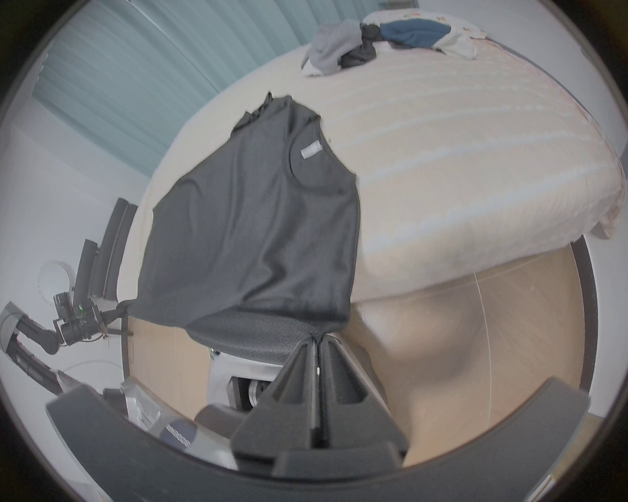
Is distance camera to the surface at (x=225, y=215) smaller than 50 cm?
Yes

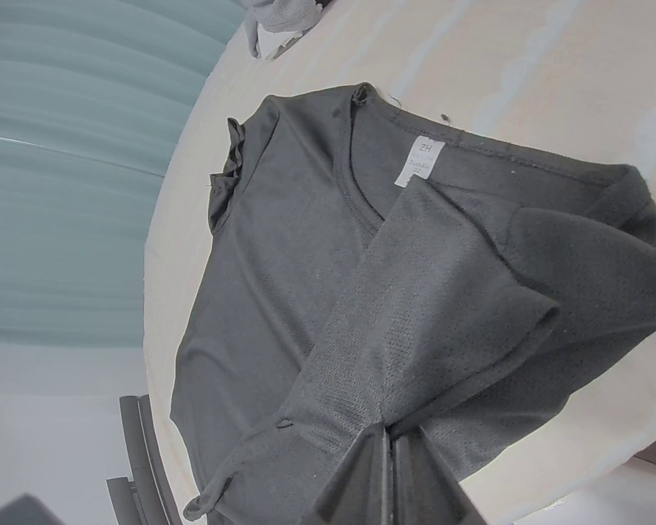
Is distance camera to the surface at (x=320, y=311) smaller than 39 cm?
Yes

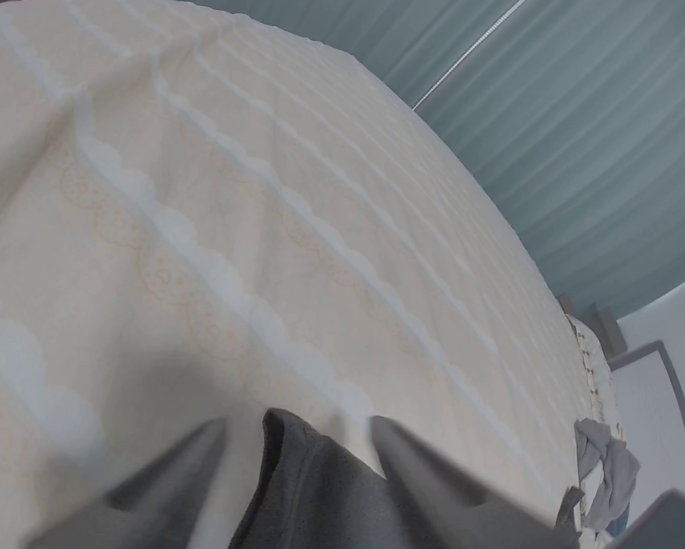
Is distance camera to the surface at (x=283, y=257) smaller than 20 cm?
Yes

